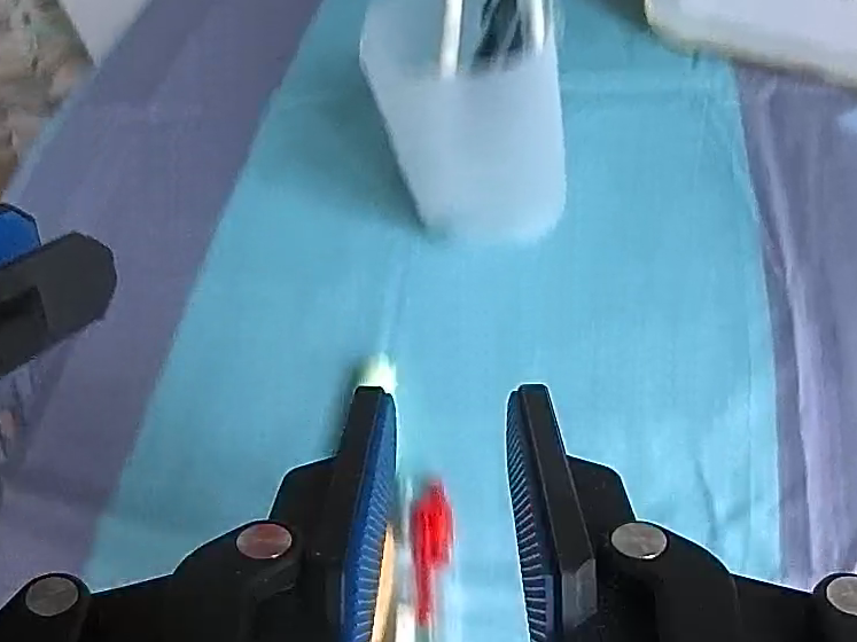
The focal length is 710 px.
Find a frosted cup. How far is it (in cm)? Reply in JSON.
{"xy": [475, 141], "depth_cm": 24.9}
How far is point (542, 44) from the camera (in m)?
0.228
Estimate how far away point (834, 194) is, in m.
0.278
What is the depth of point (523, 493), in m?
0.093
